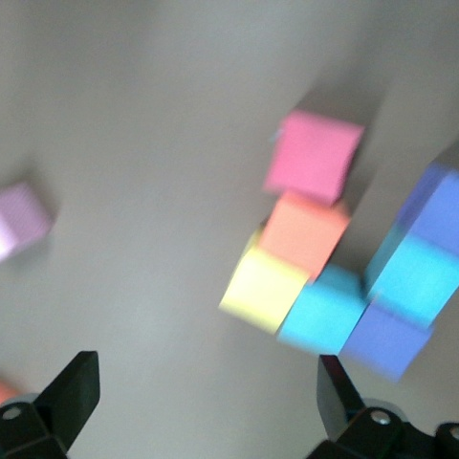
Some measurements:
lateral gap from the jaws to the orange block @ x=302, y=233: right by 69 mm
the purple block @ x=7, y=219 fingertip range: 325 mm
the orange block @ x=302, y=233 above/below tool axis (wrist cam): up by 49 mm
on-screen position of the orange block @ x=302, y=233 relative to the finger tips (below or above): above
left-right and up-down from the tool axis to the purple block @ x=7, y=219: left by 226 mm / up by 57 mm
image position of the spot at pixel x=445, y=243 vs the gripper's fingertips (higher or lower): higher
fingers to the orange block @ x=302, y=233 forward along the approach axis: 153 mm
